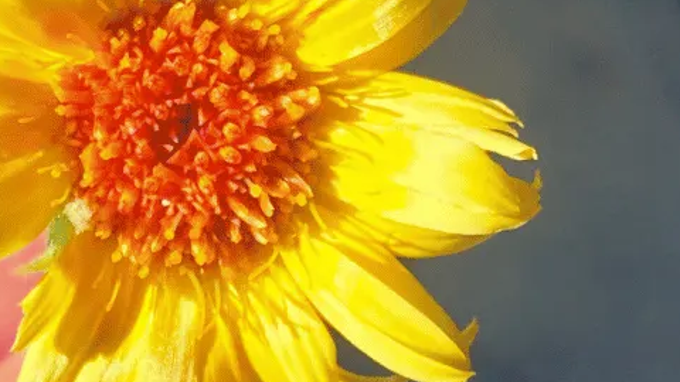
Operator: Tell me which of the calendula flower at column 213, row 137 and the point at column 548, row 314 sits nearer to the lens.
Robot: It looks like the calendula flower at column 213, row 137 is nearer.
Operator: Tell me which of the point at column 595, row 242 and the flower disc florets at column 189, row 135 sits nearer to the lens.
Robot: It looks like the flower disc florets at column 189, row 135 is nearer.
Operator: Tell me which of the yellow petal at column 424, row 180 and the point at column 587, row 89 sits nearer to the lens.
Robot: It looks like the yellow petal at column 424, row 180 is nearer.
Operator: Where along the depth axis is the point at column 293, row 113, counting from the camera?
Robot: Close to 15.2 cm.
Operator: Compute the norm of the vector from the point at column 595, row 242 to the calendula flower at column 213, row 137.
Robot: About 7.8 cm apart.
